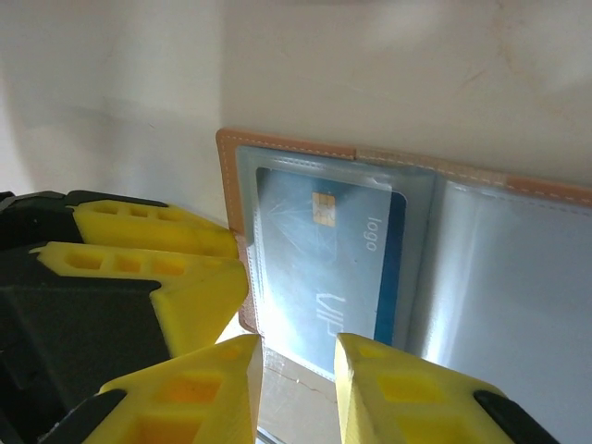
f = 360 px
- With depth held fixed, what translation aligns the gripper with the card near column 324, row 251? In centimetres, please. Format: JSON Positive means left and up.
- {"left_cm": -0.8, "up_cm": 0.9}
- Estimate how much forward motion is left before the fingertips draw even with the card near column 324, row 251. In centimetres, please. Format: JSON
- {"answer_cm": 3.6}
